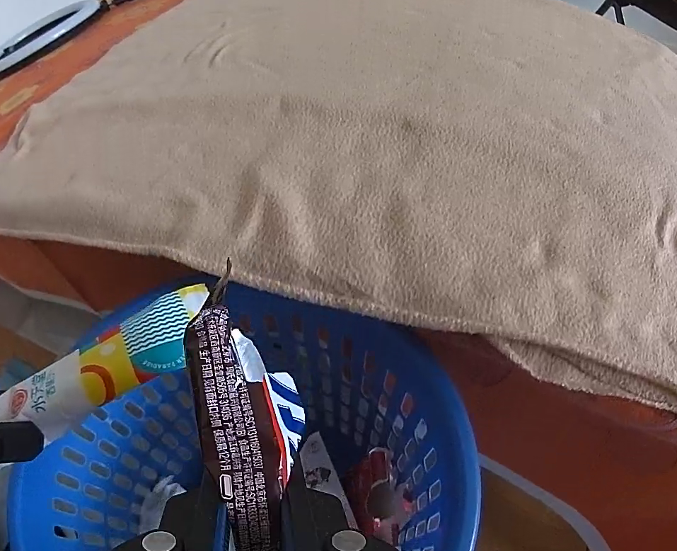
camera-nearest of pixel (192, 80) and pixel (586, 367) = pixel (586, 367)
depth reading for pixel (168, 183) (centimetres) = 23
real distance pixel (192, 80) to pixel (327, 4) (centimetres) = 20
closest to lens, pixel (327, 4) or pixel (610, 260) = pixel (610, 260)
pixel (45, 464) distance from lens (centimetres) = 20
